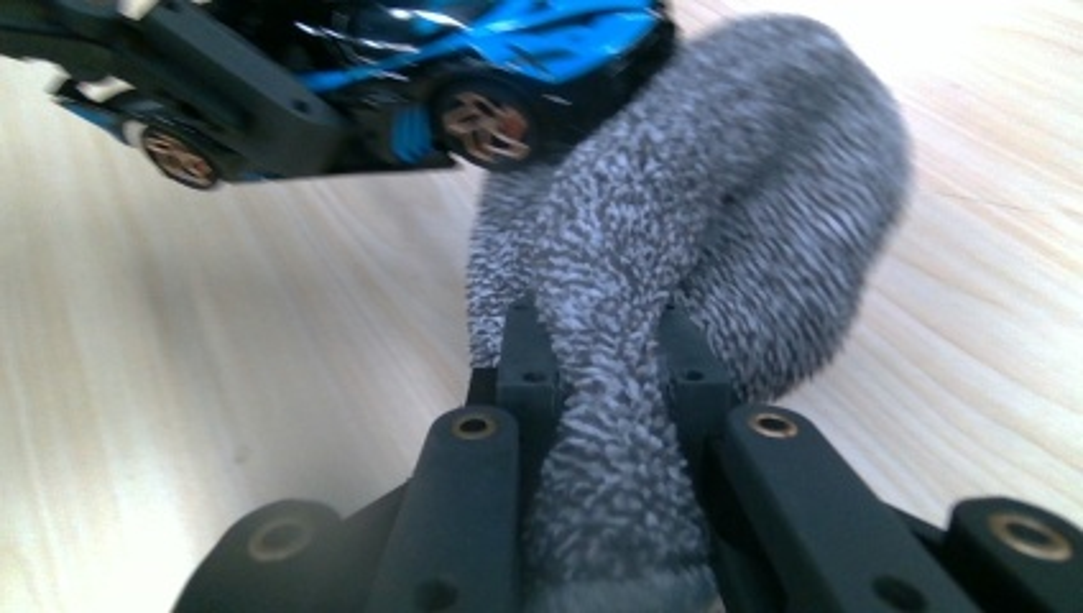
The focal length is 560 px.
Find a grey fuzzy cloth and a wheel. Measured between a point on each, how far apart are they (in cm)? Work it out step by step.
Grey fuzzy cloth: at (719, 208), depth: about 10.0 cm
Wheel: at (491, 128), depth: about 11.0 cm
Offset in the image plane: about 4.5 cm
Depth offset = 11.0 - 10.0 = 1.0 cm
Total distance = sqrt(offset in the image plane^2 + depth offset^2) = sqrt(4.5^2 + 1.0^2) = 4.6 cm
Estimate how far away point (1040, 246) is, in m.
0.183
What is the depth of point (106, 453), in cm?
19.8
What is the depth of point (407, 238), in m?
0.225
